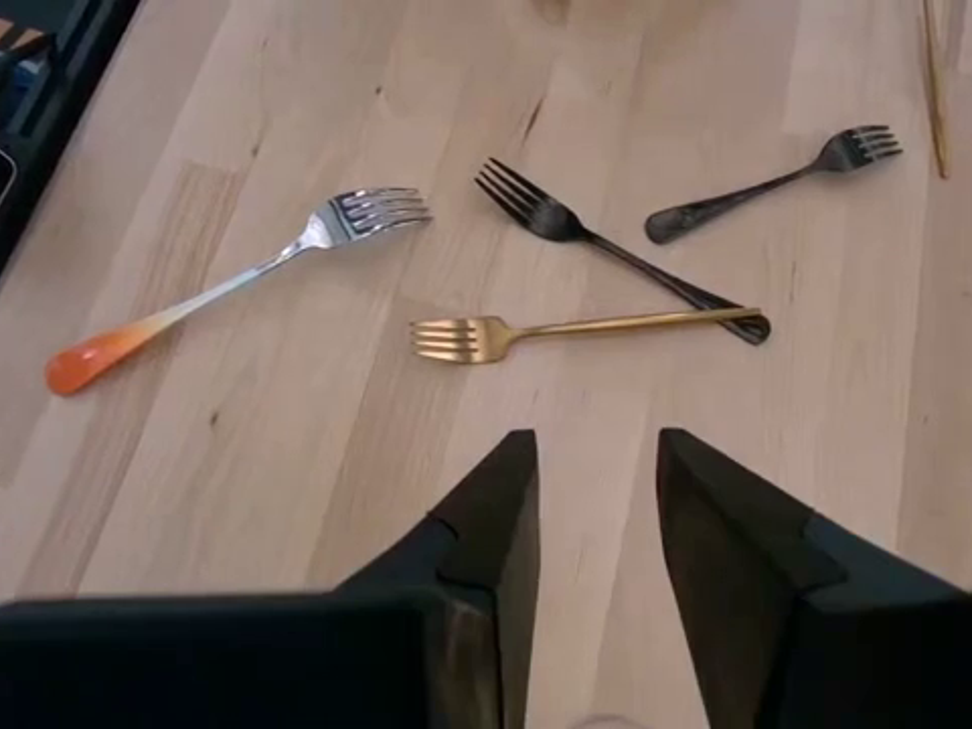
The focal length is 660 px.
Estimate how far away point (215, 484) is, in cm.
30.9
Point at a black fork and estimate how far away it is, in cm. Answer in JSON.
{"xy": [859, 144], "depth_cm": 38.2}
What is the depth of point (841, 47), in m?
0.414
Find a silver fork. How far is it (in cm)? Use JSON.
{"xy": [359, 213], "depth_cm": 32.6}
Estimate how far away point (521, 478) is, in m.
0.086
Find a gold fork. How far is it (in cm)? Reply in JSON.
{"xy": [454, 341], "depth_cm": 33.5}
